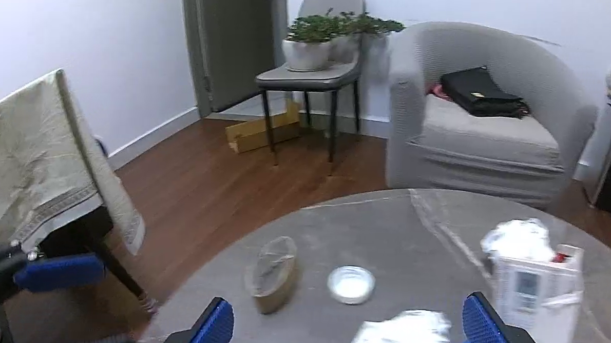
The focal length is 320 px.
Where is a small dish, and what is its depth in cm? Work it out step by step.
Position in the image: (351, 284)
Opposite edges: (327, 285), (375, 285)
Span in pixels = 375 - 327 = 48 px
Real span ~ 3.6 cm
Distance from the camera = focal length * real span / span in pixels = 320 * 3.6 / 48 = 24.0 cm
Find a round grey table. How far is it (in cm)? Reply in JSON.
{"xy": [451, 213], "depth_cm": 31.4}
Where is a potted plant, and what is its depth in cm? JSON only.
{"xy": [308, 53], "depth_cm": 122.8}
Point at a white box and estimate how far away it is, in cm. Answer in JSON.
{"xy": [535, 289], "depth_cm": 15.3}
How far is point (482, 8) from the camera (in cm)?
112.8
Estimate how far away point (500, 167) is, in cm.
91.8
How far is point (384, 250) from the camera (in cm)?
27.1
